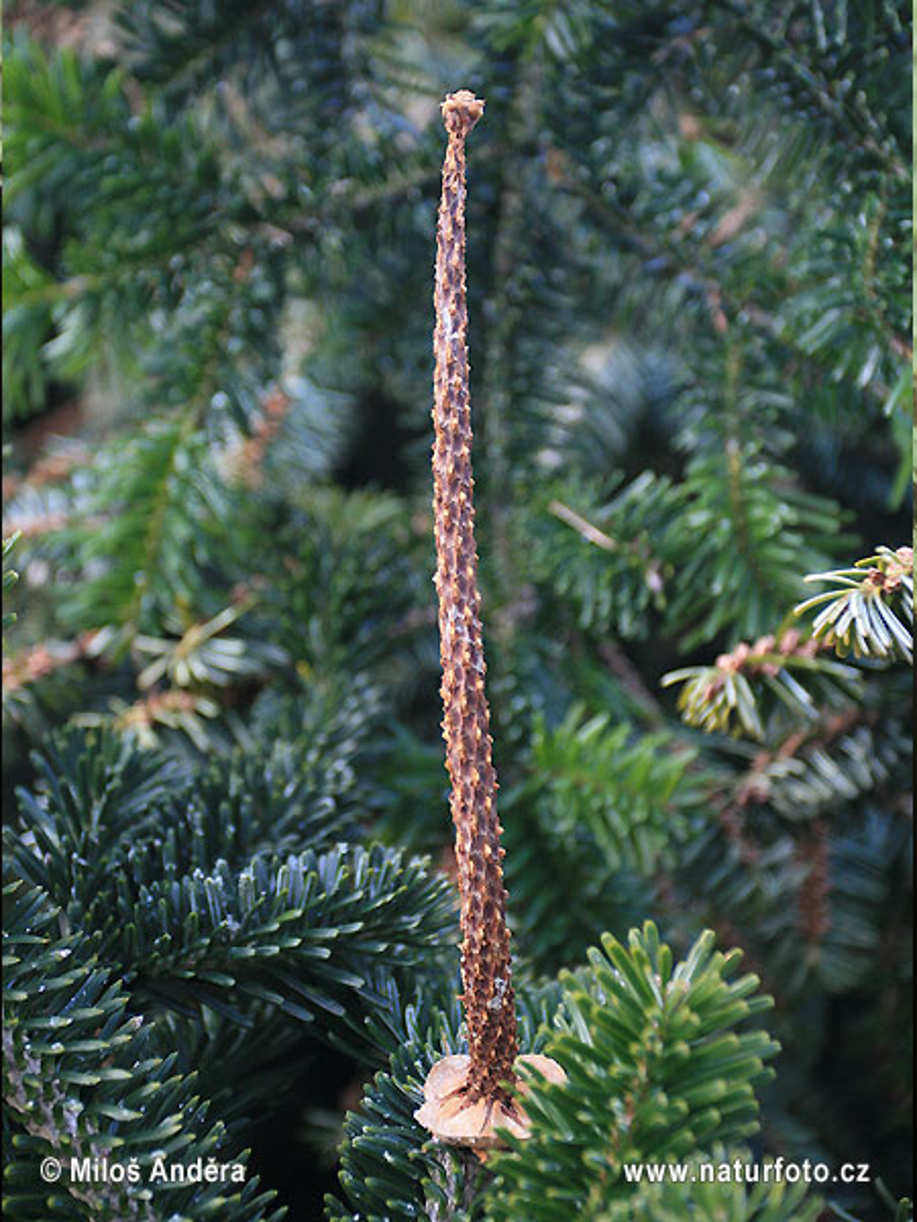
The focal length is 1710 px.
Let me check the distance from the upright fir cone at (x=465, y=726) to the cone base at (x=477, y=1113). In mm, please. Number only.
56
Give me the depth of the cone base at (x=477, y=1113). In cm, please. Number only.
24.8
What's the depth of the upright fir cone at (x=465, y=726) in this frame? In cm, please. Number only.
24.7
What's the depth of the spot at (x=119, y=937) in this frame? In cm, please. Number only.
27.9
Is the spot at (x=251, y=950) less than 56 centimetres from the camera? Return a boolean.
true
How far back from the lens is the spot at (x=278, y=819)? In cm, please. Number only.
32.1
